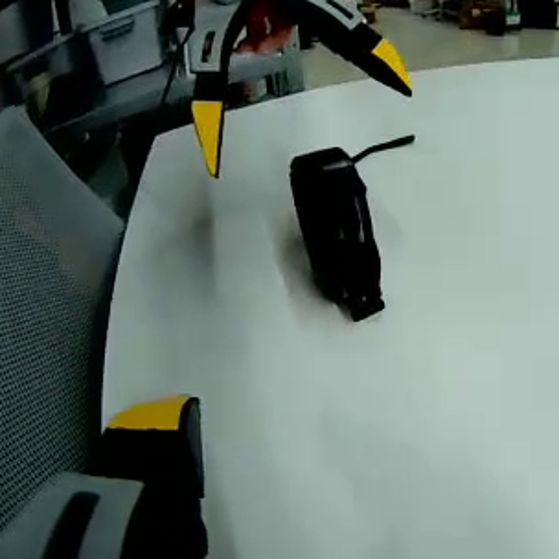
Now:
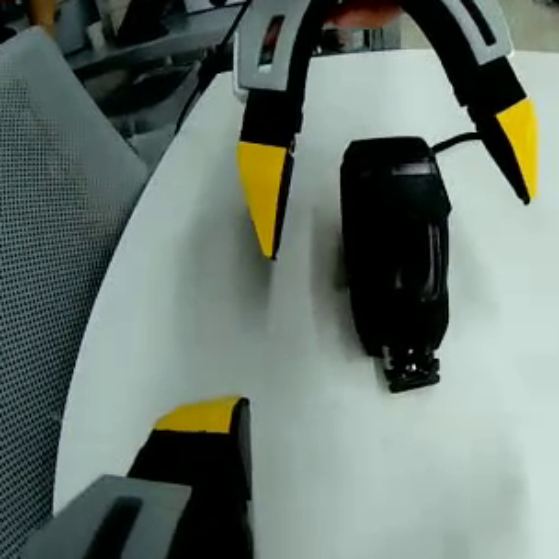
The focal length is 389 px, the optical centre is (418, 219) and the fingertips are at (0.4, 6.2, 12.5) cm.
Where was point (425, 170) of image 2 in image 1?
[345, 164]
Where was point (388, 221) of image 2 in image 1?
[328, 195]
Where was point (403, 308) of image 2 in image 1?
[350, 255]
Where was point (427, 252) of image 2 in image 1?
[356, 214]
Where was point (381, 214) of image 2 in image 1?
[321, 192]
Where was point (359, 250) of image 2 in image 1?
[310, 221]
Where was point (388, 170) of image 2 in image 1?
[321, 167]
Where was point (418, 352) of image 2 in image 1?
[367, 287]
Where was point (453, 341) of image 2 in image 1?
[390, 282]
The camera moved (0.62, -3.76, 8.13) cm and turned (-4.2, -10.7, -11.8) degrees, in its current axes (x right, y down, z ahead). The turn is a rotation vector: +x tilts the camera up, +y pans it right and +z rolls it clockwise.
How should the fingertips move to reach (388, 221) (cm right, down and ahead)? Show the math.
In image 1: (328, 195)
Lens distortion: small
Corrected for the turn = (328, 195) rotated by (4.2, 10.7, 11.8) degrees = (411, 157)
Shift in y = 157 - 221 = -64 px
Pixels from centre = 157 - 219 = -62 px
Depth = (focal length · move down - pixels from centre · move ahead) / shift = (389 · (-3.76) - (-62) · 8.13) / (-64) = (-1462.64 - (-504.06)) / (-64) = -958.58 / (-64) = 15.0 cm
Right of the camera = (x - centre x) · depth / focal length = (388 - 418) · 15.0 / 389 = -1.2 cm
Down from the camera = (y - centre y) · depth / focal length = (221 - 219) · 15.0 / 389 = 0.1 cm
From the fingertips = (right, down, depth) - fingertips = (-1.2, 0.1, 15.0) - (0.4, 6.2, 12.5) = (-1.6, -6.1, 2.5) cm
Would closing now pinch that exact spot? no
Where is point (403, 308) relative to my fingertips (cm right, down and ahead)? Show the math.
In image 1: (350, 255)
Lens distortion: small
Corrected for the turn = (350, 255) rotated by (4.2, 10.7, 11.8) degrees = (420, 219)
Shift in y = 219 - 308 = -89 px
Pixels from centre = 219 - 219 = 0 px
Depth = (focal length · move down - pixels from centre · move ahead) / shift = (389 · (-3.76) - 0 · 8.13) / (-89) = (-1462.64 - 0) / (-89) = -1462.64 / (-89) = 16.4 cm
Right of the camera = (x - centre x) · depth / focal length = (403 - 418) · 16.4 / 389 = -0.6 cm
Down from the camera = (y - centre y) · depth / focal length = (308 - 219) · 16.4 / 389 = 3.8 cm
From the fingertips = (right, down, depth) - fingertips = (-0.6, 3.8, 16.4) - (0.4, 6.2, 12.5) = (-1.0, -2.4, 3.9) cm
Would closing now pinch that exact spot? no
